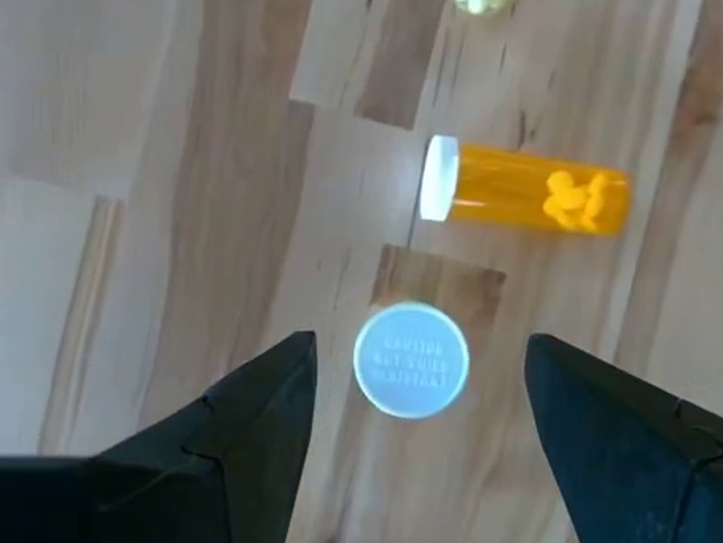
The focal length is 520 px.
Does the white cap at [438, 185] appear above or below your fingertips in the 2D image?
above
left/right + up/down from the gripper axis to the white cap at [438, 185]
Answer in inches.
0.3 in to the right / 0.9 in up
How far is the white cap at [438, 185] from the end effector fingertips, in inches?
approximately 2.9 in
